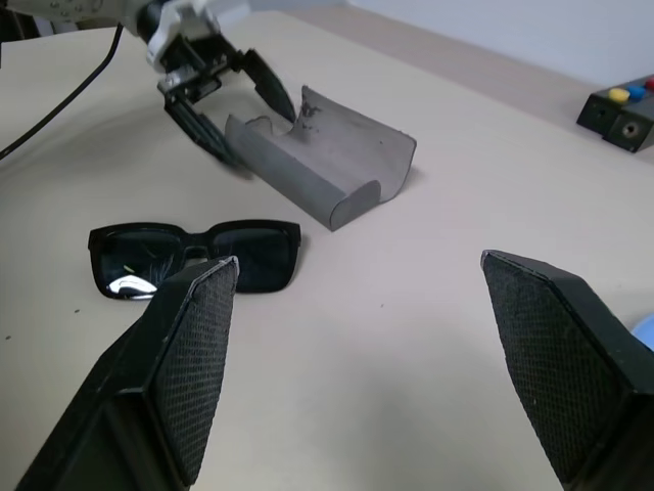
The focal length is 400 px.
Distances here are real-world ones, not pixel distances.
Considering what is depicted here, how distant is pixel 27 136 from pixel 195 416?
1.401 feet

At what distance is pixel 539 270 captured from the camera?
7.8 centimetres

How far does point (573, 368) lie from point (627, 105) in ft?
1.71

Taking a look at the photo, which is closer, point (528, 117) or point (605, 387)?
point (605, 387)

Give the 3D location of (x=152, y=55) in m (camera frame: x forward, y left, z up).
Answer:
(0.346, 0.148, 0.163)

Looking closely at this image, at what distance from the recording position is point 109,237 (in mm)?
264

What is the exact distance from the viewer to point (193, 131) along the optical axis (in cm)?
34.8

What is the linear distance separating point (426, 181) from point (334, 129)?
0.337ft

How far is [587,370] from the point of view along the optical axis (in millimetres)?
63

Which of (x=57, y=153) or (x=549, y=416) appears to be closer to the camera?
(x=549, y=416)

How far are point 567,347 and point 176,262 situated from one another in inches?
9.37

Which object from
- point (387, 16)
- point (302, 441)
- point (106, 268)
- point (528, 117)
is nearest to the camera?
point (302, 441)

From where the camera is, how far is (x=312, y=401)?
20.7 centimetres

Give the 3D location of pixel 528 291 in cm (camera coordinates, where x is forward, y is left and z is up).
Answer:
(7.9, -4.0, -0.9)

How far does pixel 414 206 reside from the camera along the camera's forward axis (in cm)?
34.4

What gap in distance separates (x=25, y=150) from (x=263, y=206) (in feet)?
0.78

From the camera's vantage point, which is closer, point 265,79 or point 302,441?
point 302,441

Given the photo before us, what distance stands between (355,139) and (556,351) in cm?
33.5

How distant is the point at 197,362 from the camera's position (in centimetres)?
7.2

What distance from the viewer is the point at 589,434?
0.205 ft

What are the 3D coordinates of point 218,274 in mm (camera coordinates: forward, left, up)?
(83, 22, -6)

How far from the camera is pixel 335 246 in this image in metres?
0.30

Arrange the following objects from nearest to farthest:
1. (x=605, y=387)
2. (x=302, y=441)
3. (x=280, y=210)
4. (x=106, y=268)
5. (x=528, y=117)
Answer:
(x=605, y=387)
(x=302, y=441)
(x=106, y=268)
(x=280, y=210)
(x=528, y=117)
